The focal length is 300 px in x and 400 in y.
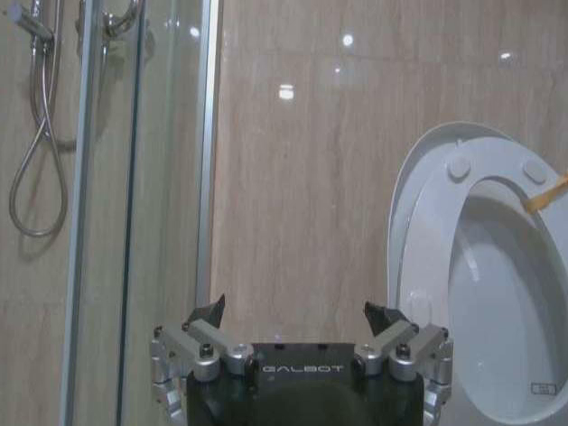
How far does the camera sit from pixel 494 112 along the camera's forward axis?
0.860m

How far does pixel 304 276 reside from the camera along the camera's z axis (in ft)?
2.691

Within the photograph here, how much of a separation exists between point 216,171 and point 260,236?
7.46 inches

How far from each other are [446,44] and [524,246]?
0.543 metres

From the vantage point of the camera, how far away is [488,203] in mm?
557

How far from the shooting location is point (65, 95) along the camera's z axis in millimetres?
868

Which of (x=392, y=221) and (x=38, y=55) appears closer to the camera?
(x=392, y=221)

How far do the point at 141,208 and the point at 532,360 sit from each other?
72.5cm

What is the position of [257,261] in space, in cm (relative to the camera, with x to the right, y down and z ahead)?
(-7.5, 10.2, 82.4)

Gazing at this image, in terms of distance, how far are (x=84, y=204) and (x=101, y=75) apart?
5.73 inches

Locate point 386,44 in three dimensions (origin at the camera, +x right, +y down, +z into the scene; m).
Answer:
(0.308, -0.379, 0.885)

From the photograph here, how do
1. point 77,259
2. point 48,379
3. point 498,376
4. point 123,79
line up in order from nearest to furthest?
point 77,259
point 123,79
point 498,376
point 48,379

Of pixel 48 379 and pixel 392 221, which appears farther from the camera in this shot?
pixel 48 379

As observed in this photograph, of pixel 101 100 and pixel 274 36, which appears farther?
pixel 274 36

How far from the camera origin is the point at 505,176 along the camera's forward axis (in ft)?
1.695

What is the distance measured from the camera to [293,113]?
86.8 cm

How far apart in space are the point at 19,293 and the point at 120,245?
2.145 feet

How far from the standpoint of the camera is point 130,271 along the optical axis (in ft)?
1.526

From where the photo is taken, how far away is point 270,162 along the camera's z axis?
853mm

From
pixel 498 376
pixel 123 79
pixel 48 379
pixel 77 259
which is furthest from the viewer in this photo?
pixel 48 379

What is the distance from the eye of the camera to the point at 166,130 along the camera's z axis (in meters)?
0.610

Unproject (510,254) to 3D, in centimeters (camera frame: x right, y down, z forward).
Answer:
(43.9, 6.0, 56.4)

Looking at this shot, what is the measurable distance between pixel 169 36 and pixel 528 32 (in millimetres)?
1017
